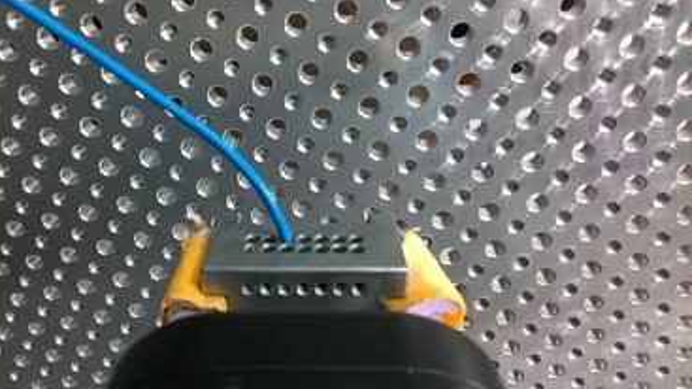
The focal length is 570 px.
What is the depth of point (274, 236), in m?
0.12
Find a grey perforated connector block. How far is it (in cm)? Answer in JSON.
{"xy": [334, 270], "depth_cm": 10.9}
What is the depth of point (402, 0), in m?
0.22
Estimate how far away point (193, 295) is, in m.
0.11
